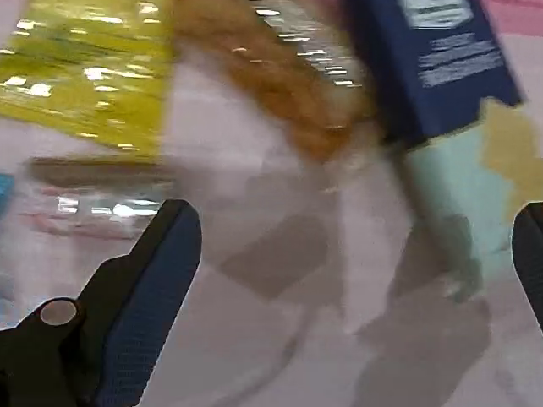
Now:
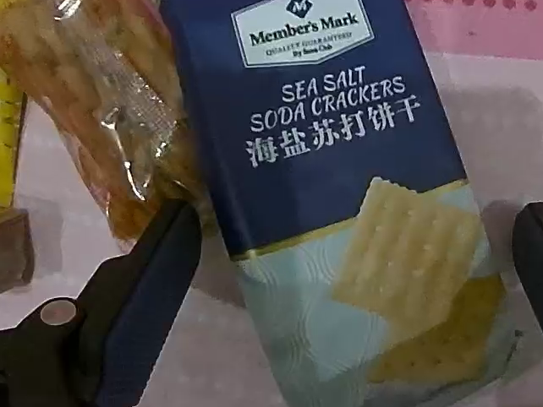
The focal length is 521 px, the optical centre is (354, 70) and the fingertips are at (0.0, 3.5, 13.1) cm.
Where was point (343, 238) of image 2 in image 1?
[476, 132]
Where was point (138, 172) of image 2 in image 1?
[333, 105]
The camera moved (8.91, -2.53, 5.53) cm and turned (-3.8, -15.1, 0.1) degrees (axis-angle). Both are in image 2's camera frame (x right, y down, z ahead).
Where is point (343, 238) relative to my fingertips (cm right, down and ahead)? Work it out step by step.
In image 1: (476, 132)
Lens distortion: small
Without the rotation = (476, 132) rotated by (3.8, 15.1, -0.1) degrees = (633, 101)
Shift in x = 633 - 343 = 290 px
Pixels from centre = 633 - 354 = 279 px
Depth = (focal length * move right - pixels from centre * move ahead) / shift = (521 * 8.91 - 279 * 5.53) / 290 = (4642.11 - 1542.87) / 290 = 3099.24 / 290 = 10.7 cm
Right of the camera: about -0.2 cm
Down from the camera: about 3.6 cm
From the fingertips = (right, down, depth) - fingertips = (-0.2, 3.6, 10.7) - (0.0, 3.5, 13.1) = (-0.2, 0.1, -2.4) cm
If I closed now, would that point be between the fingertips? yes
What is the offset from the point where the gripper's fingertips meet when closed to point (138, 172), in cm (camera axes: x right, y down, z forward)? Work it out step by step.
In image 1: (333, 105)
Lens distortion: large, but it mostly cancels out here
Without the rotation = (333, 105) rotated by (3.8, 15.1, -0.1) degrees = (472, 71)
Shift in x = 472 - 138 = 334 px
Pixels from centre = 472 - 354 = 118 px
Depth = (focal length * move right - pixels from centre * move ahead) / shift = (521 * 8.91 - 118 * 5.53) / 334 = (4642.11 - 652.54) / 334 = 3989.57 / 334 = 11.9 cm
Right of the camera: about -5.3 cm
Down from the camera: about 2.5 cm
From the fingertips = (right, down, depth) - fingertips = (-5.3, 2.5, 11.9) - (0.0, 3.5, 13.1) = (-5.3, -1.0, -1.2) cm
If I closed now, would that point be between the fingertips? no
